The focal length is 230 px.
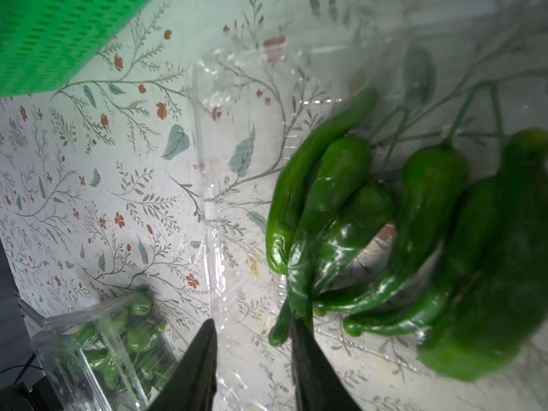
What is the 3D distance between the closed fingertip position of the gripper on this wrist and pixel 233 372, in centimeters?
15.7

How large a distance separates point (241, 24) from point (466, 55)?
0.355ft

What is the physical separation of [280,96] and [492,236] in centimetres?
10.8

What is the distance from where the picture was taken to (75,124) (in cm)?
22.2

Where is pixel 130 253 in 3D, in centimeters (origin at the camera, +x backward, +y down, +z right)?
(-24.0, 4.9, -15.7)

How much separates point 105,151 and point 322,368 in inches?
9.76

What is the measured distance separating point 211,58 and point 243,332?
195 millimetres

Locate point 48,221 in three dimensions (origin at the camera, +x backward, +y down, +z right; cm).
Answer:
(-31.2, 2.1, -33.2)

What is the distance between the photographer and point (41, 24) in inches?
4.67

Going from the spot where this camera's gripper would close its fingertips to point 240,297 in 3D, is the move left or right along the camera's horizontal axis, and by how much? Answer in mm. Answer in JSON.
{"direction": "left", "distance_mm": 20}

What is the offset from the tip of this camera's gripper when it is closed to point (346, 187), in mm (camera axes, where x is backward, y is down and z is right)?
(-9, -56, 39)

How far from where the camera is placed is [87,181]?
0.787 feet

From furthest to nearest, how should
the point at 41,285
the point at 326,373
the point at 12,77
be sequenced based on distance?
1. the point at 41,285
2. the point at 12,77
3. the point at 326,373

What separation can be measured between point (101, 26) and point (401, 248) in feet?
0.724

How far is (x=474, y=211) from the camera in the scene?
9.0 centimetres

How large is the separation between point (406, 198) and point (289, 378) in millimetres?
161

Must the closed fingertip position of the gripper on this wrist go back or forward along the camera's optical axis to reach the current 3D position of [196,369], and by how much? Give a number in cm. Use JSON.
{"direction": "back", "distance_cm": 2.7}

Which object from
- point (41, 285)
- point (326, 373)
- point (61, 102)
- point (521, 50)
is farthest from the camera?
point (41, 285)

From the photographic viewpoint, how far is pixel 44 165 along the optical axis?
0.276 m

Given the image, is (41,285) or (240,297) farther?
(41,285)

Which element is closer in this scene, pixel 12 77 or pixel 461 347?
pixel 461 347

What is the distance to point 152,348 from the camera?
23.8cm

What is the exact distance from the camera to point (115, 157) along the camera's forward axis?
0.682 ft

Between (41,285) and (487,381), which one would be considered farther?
(41,285)

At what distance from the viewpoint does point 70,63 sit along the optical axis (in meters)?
0.168

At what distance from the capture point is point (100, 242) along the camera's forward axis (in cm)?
26.2

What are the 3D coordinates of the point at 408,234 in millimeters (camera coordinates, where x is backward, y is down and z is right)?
(-101, 11, 55)
